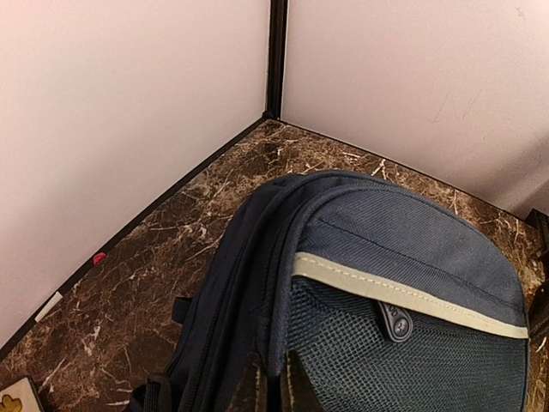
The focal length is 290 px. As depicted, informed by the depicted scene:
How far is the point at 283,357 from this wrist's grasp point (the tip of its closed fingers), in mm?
16

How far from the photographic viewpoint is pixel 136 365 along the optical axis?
29.3 cm

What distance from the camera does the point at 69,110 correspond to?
30.2 cm

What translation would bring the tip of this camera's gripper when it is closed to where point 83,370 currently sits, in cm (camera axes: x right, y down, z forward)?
(-23.0, 14.8, 18.4)

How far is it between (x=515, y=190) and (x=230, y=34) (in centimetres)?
71.9

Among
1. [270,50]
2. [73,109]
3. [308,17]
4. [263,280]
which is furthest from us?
[270,50]

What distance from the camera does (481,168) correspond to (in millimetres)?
549

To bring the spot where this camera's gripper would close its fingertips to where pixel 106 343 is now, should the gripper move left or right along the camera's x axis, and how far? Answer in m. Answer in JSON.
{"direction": "left", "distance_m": 0.205}

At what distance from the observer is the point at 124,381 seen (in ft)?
0.91

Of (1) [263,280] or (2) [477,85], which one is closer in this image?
(1) [263,280]

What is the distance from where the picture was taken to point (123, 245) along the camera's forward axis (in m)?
0.42

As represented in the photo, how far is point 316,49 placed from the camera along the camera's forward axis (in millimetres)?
609

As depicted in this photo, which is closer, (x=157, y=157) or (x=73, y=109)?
(x=73, y=109)

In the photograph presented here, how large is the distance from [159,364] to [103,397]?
8.5cm

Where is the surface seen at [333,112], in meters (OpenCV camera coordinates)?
(0.163, -0.232, 0.688)

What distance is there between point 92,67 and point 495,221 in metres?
0.74

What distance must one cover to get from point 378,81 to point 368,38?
101mm

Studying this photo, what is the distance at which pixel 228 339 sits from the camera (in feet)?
0.31

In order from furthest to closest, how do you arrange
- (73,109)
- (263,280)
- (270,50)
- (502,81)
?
(270,50)
(502,81)
(73,109)
(263,280)

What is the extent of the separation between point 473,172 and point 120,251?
0.74m

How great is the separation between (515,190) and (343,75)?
1.625ft

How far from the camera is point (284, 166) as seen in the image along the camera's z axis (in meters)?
0.57

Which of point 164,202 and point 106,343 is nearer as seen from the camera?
point 106,343

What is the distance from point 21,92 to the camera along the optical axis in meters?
0.23

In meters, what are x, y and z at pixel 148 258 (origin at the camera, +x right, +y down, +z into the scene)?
(-0.174, 0.076, 0.406)

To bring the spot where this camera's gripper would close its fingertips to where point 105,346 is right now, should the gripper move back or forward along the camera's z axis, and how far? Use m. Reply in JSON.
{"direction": "forward", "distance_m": 0.212}

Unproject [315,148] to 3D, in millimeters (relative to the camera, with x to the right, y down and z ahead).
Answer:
(104, -125, 619)
